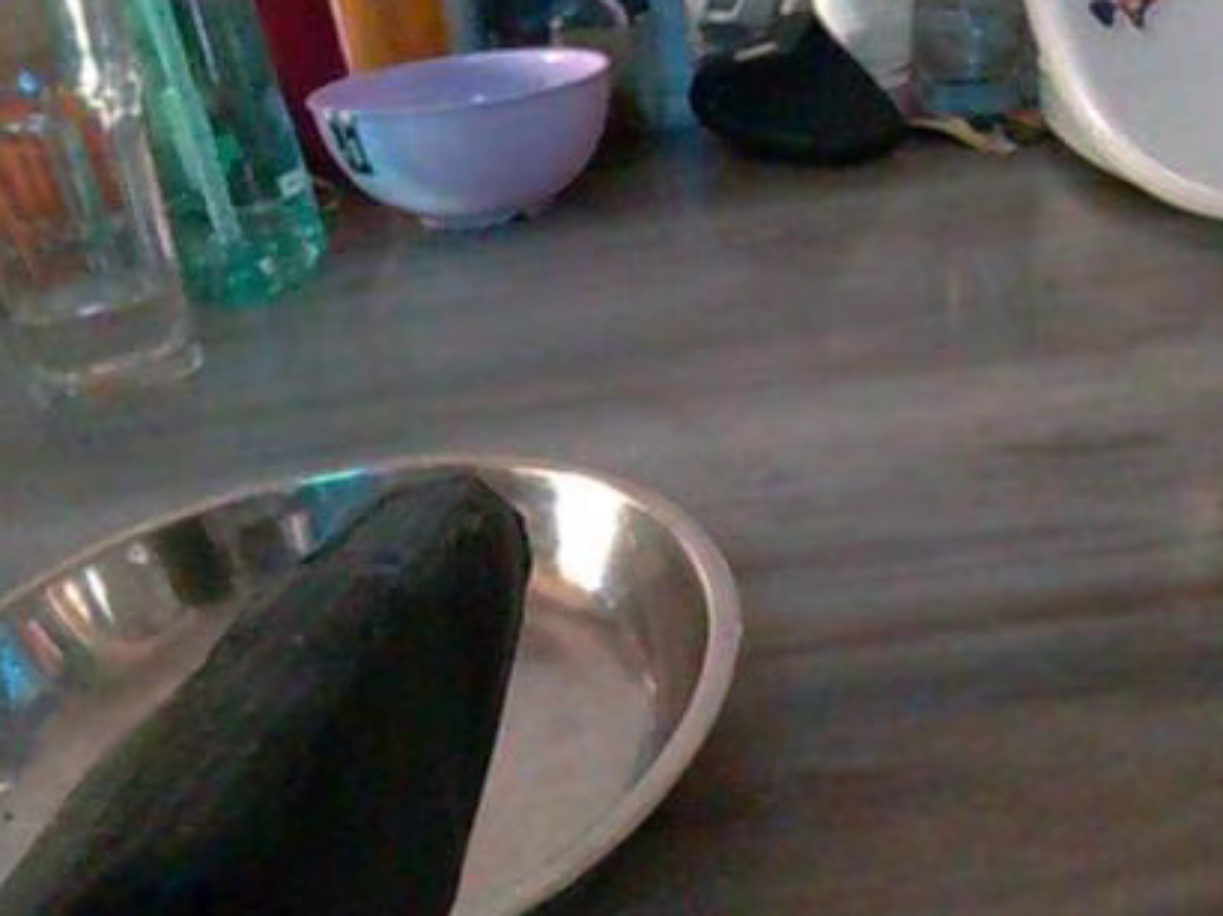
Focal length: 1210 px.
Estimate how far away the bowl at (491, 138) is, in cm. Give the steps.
Physical span ≈ 12.0 cm
Edge pixels: (336, 159), (603, 123)
Span in pixels = sqrt((603 - 336)^2 + (159 - 123)^2) = 269 px
Depth = focal length * physical span / span in pixels = 1210 * 12.0 / 269 = 54.0 cm
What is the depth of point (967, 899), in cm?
19.8
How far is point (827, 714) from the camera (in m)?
0.241
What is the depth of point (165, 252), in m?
0.418
